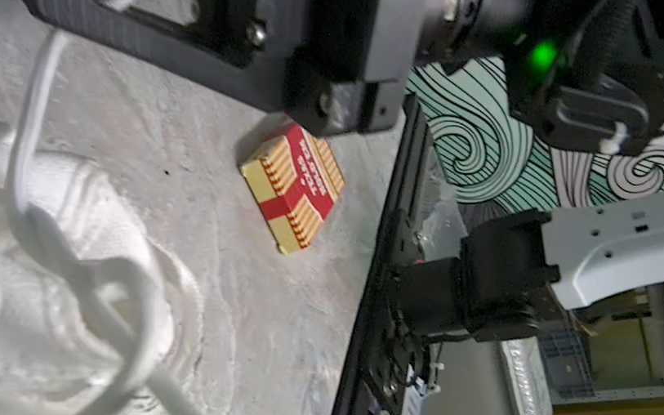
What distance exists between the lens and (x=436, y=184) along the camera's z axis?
72.8 centimetres

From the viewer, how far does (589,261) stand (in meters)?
0.411

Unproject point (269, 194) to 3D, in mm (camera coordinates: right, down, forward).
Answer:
(-41, -7, 358)

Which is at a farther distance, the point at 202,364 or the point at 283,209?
the point at 283,209

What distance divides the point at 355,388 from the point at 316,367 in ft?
0.194

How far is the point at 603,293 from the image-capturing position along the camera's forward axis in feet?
1.355

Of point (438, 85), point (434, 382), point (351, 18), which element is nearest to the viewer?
point (351, 18)

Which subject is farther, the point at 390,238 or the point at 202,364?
the point at 390,238

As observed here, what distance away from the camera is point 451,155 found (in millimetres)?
796

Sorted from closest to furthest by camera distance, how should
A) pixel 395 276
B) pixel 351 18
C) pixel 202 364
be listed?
pixel 351 18
pixel 202 364
pixel 395 276

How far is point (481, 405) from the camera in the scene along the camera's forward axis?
0.717m

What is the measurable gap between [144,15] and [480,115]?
2.111ft

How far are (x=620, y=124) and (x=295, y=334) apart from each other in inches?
8.86

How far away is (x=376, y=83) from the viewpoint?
188 mm

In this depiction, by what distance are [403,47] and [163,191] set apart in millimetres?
159

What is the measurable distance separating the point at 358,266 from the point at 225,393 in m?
0.204

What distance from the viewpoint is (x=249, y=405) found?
0.311 metres

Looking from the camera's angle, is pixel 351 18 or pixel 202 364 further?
pixel 202 364

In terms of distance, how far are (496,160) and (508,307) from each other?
0.381 m

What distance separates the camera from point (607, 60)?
9.57 inches

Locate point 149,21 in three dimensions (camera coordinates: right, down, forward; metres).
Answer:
(-0.054, -0.050, 0.165)

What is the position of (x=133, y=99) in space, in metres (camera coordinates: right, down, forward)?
(-0.102, -0.051, 0.285)

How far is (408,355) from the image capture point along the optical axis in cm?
48.9
